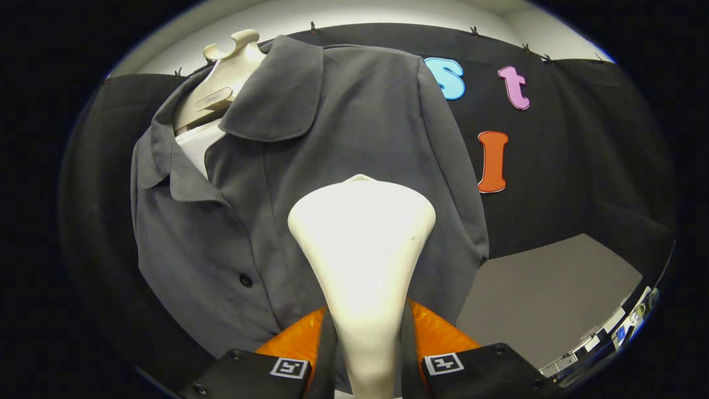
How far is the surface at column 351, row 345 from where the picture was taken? Estimated at 9.5 centimetres.
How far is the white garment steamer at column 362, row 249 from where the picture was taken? Estimated at 11.8 centimetres.
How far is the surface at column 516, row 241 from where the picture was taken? Estimated at 90.9 centimetres.
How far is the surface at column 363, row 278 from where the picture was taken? Estimated at 11.1 centimetres.
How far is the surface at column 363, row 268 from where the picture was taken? Estimated at 11.4 centimetres.
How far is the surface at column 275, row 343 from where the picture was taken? Estimated at 7.5 centimetres.
